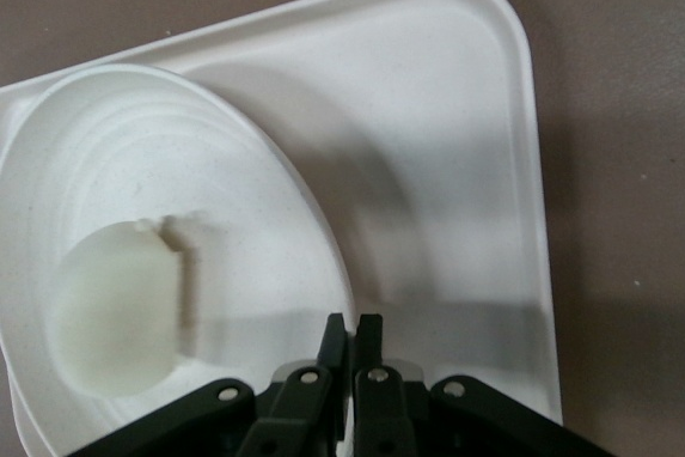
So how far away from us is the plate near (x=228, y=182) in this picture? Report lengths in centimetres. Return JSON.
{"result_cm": 18.4}

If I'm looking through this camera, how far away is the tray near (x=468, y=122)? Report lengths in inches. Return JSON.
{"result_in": 5.9}

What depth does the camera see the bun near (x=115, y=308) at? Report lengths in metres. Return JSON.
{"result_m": 0.178}

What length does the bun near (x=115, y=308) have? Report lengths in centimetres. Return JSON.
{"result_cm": 7.1}

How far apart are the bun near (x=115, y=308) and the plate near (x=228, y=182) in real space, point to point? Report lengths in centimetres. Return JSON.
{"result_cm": 6.5}

